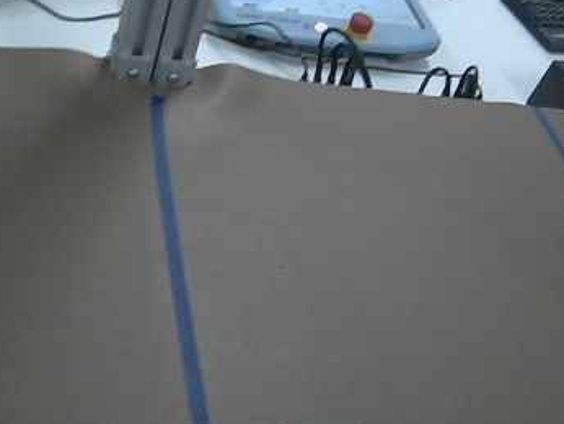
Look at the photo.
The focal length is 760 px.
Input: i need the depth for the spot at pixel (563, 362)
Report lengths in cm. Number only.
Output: 54.7
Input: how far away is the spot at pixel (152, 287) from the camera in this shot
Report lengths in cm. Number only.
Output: 49.6
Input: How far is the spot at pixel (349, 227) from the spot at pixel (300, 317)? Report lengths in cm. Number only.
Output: 11.4
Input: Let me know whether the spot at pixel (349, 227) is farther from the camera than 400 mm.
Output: yes
